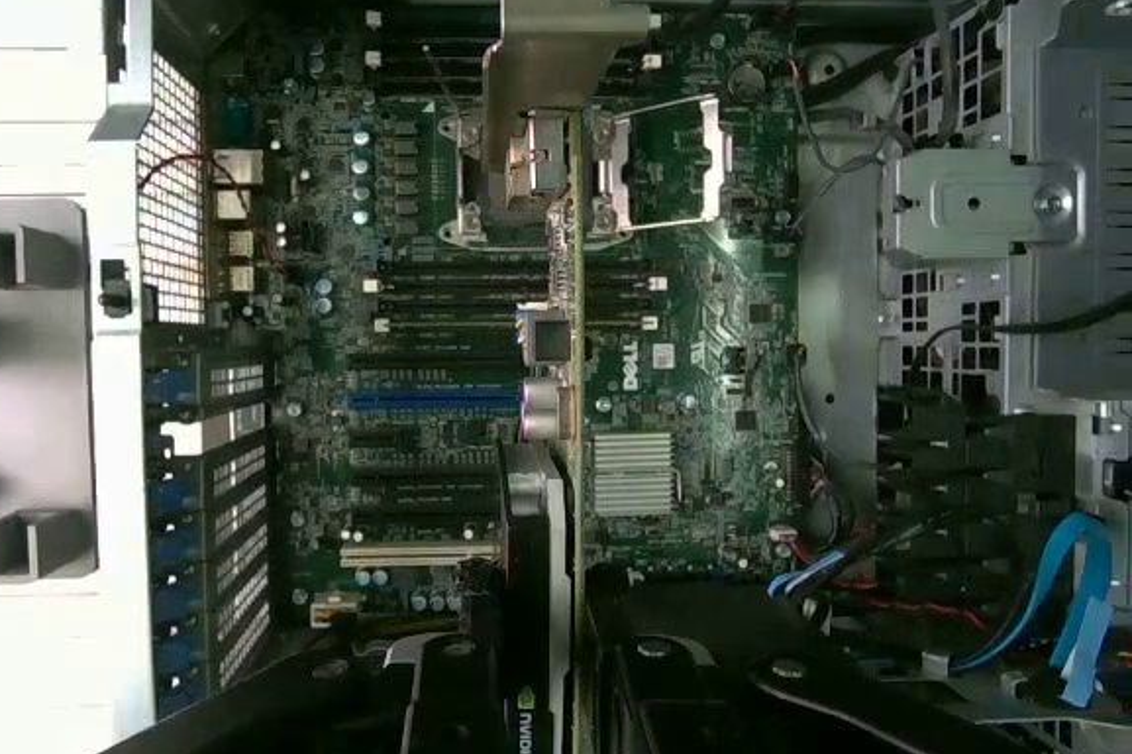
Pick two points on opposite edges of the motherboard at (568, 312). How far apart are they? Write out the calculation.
Actual size ≈ 30.1 cm
Opposite edges: (230, 323), (795, 305)
Apparent size = √((795 - 230)² + (323 - 305)²) = 565 px
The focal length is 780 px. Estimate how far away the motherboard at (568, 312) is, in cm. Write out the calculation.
Distance from the camera = focal length · actual size / apparent size = 780 · 30.1 / 565 = 41.6 cm
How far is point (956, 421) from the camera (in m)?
0.350
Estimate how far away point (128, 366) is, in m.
0.259
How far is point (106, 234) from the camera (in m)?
0.258
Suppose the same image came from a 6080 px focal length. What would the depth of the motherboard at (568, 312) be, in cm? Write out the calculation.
Distance from the camera = focal length · actual size / apparent size = 6080 · 30.1 / 565 = 323.9 cm
